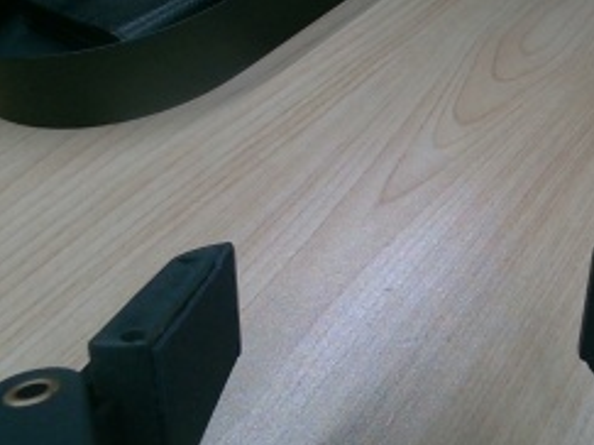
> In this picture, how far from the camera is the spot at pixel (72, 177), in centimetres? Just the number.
20.1
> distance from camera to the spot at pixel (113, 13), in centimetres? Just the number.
23.1
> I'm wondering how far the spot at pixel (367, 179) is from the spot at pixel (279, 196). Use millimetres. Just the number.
29
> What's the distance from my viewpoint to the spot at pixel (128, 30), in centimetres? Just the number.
22.2
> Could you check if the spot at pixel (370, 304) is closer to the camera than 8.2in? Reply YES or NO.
YES
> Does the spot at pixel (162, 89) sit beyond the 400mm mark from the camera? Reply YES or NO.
NO
